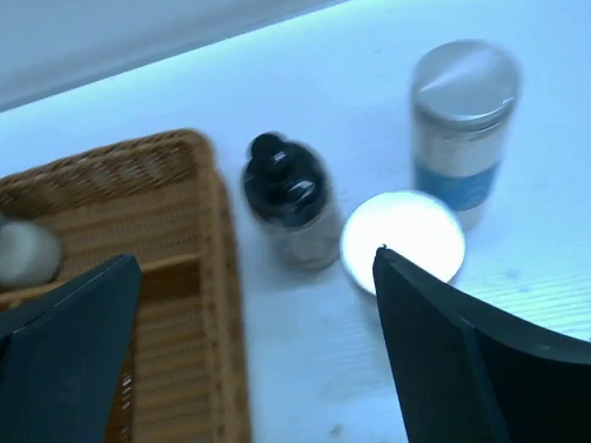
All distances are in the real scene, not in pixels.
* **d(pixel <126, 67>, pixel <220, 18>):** 5.2 inches
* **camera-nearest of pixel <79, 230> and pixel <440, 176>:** pixel <440, 176>
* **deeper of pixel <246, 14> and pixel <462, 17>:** pixel <246, 14>
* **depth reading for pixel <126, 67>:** 22.0 inches
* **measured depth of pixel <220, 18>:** 21.3 inches
